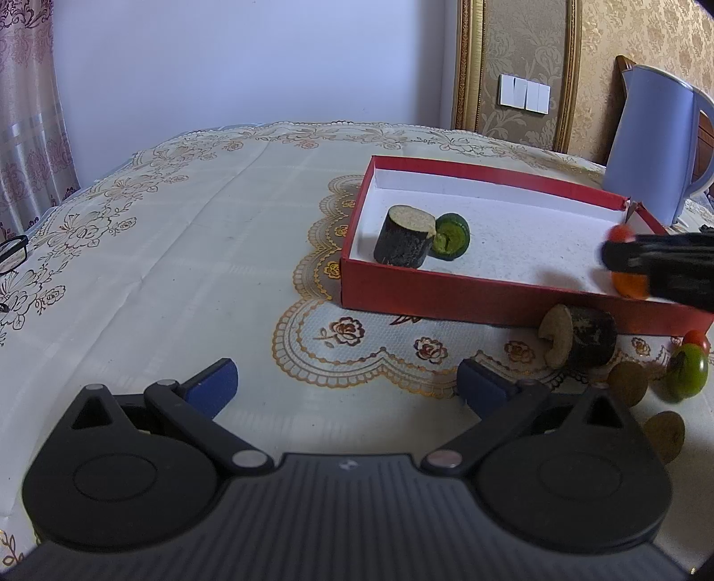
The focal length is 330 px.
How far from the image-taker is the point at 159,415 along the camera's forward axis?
0.251 feet

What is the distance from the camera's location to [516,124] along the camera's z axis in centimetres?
78.4

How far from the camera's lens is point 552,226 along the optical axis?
0.275m

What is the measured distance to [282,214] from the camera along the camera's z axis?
0.287 m

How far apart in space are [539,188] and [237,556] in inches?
14.36

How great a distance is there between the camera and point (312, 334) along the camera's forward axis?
0.175 m

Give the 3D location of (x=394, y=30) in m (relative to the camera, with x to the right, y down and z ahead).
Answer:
(0.122, -0.672, 0.697)

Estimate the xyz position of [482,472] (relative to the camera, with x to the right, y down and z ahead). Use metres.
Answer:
(0.026, 0.037, 0.053)

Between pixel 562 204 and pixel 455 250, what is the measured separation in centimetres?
18.5

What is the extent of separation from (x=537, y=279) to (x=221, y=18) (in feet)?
3.120

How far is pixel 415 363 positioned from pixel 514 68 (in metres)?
0.911

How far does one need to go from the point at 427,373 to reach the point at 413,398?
1.7 cm

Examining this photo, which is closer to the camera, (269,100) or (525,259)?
(525,259)

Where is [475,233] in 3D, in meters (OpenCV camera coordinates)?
(0.104, -0.040, 0.256)

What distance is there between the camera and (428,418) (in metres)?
0.135

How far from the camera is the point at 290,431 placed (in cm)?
12.9

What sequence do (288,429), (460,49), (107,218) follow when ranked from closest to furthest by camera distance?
(288,429) → (107,218) → (460,49)

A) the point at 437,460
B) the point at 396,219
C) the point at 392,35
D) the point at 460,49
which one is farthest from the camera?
the point at 392,35

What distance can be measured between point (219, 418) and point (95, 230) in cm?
28.5

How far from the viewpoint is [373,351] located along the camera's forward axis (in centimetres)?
16.6

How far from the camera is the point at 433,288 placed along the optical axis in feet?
0.550

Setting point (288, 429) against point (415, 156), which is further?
point (415, 156)

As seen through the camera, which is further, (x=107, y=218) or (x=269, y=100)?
(x=269, y=100)
